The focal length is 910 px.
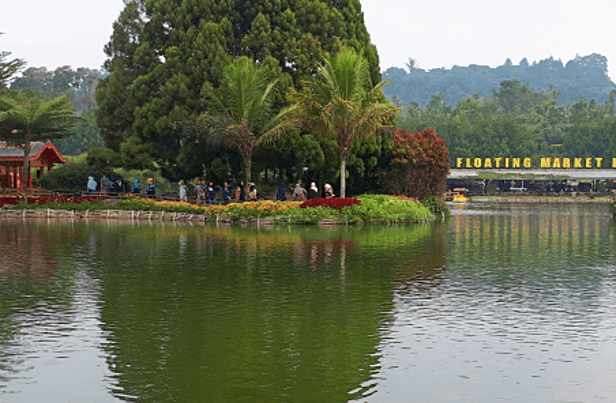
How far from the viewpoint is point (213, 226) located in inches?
1869

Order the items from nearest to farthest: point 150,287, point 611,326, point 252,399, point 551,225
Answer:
point 252,399 < point 611,326 < point 150,287 < point 551,225

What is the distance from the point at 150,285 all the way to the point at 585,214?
5081 cm

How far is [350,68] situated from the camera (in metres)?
52.5

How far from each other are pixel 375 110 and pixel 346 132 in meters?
2.13

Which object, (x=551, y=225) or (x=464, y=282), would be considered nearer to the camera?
(x=464, y=282)

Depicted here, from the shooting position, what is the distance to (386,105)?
2111 inches

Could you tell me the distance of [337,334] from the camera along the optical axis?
1772cm

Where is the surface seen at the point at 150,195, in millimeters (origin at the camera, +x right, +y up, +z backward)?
(-9695, 338, -58281)

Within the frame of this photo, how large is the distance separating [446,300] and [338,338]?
564 cm

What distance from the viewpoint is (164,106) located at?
54.9 m

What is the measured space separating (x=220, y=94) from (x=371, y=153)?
10965 mm

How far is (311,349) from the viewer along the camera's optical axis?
53.6ft

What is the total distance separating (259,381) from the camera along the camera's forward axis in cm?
1402

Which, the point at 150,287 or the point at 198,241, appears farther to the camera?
the point at 198,241

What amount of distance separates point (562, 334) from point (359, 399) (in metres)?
6.39

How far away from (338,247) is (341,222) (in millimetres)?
13863

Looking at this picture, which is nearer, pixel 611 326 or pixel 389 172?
pixel 611 326

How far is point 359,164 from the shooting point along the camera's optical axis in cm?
5693

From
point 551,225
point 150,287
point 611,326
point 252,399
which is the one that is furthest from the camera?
point 551,225

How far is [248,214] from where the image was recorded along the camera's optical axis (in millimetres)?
49517

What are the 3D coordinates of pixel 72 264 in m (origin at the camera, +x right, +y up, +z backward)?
(-7.35, -2.03, -29.70)

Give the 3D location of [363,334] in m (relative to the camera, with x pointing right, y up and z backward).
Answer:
(1.08, -2.61, -17.74)
